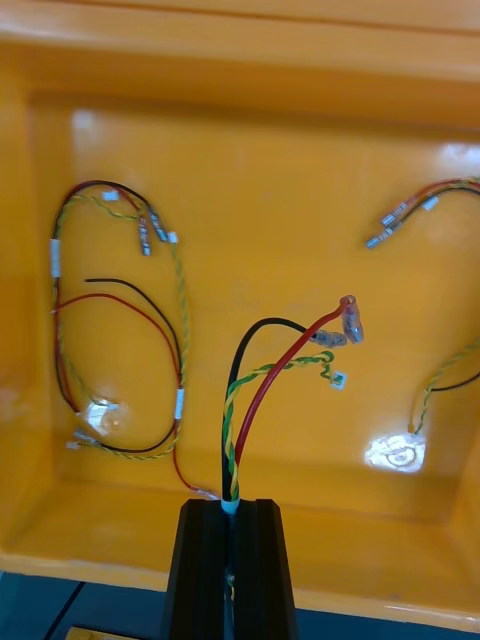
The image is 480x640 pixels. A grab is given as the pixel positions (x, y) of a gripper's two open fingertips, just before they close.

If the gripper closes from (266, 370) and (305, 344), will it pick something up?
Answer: No

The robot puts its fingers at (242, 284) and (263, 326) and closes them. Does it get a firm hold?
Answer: No

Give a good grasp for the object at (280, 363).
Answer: [[208, 405], [351, 390]]

